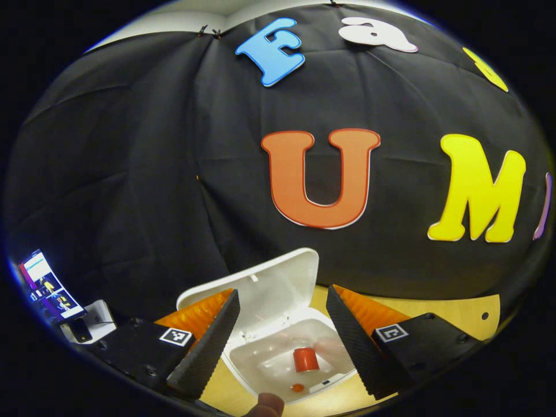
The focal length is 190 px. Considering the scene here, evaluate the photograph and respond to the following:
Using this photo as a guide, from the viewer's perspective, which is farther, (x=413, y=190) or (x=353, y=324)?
(x=413, y=190)

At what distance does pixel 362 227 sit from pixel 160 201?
67.1 centimetres

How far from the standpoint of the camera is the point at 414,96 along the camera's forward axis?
0.856ft

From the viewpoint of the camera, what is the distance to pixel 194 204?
0.679 metres

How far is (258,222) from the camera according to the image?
0.599 meters

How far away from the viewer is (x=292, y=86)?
0.414 meters

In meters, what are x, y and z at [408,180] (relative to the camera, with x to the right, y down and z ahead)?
(0.296, -0.075, 0.342)

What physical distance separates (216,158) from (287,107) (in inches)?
12.04

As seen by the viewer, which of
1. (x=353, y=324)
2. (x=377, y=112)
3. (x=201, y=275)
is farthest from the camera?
(x=201, y=275)

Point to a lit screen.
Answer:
(49, 288)

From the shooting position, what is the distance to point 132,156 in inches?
18.63

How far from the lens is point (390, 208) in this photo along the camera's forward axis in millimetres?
384

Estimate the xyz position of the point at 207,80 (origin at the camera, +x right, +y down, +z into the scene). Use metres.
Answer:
(-0.262, -0.529, 0.484)

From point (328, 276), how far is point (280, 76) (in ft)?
2.325

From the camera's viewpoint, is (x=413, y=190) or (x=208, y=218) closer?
(x=413, y=190)

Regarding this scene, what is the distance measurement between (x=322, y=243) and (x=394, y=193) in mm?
252

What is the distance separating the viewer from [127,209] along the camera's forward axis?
509 mm

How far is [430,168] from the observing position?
0.997 ft
